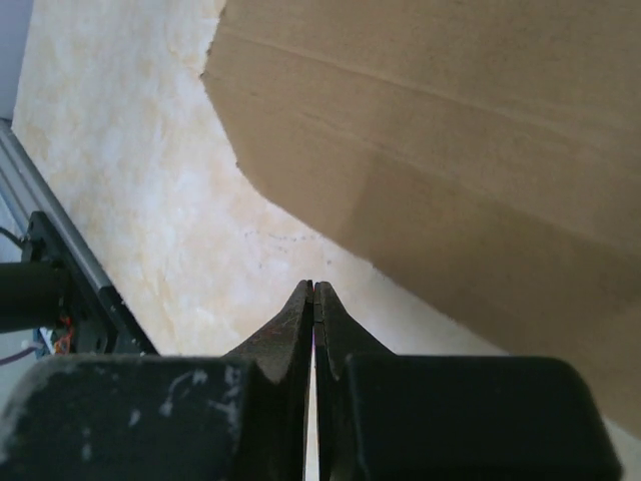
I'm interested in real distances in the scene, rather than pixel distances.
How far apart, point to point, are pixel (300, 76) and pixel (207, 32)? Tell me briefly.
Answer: Somewhere around 16.5 cm.
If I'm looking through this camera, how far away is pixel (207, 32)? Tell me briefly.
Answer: Approximately 25.0 cm.
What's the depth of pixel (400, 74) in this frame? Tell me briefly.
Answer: I'd say 10.3 cm.
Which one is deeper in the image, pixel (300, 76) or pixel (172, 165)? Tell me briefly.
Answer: Pixel (172, 165).
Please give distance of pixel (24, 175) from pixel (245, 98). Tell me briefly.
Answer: 43.1 cm
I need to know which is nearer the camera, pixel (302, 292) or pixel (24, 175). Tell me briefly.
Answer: Pixel (302, 292), by the look of it.
